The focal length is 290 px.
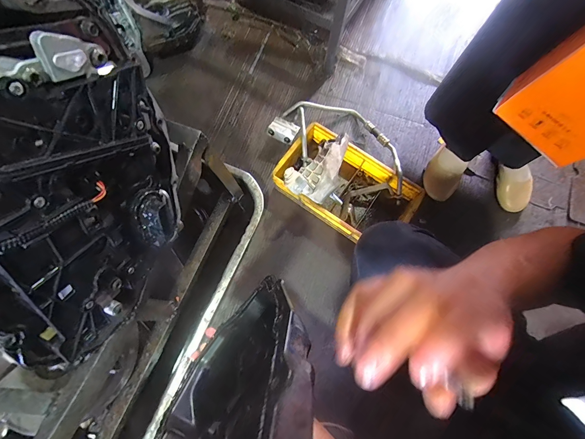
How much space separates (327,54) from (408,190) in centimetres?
48.1

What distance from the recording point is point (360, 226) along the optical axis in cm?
78.8

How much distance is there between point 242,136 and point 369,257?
0.60m

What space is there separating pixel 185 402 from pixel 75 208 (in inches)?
11.81

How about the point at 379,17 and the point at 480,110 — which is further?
the point at 379,17

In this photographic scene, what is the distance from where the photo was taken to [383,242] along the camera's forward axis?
16.12 inches

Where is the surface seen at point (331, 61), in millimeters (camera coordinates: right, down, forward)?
(124, -503, 934)

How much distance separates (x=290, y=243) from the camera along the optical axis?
78.1 centimetres

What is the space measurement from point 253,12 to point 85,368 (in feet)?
3.59

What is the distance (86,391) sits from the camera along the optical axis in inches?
15.27

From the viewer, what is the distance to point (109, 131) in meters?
0.24

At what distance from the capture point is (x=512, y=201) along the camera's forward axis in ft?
2.61

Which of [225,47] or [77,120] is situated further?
[225,47]

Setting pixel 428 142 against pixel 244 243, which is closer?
pixel 244 243

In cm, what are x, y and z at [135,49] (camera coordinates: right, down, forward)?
(-47.8, -51.7, 89.0)

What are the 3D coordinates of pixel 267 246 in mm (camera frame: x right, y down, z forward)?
(-67, 73, 784)

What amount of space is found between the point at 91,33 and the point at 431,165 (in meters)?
0.78

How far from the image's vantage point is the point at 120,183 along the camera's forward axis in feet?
0.95

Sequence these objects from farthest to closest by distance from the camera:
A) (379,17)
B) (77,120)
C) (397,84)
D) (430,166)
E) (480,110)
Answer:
(379,17), (397,84), (430,166), (480,110), (77,120)

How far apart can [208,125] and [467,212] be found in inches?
30.82

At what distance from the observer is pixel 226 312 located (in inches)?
29.75

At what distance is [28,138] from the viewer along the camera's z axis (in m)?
0.19

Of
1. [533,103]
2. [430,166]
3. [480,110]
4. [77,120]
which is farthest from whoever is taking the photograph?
[430,166]
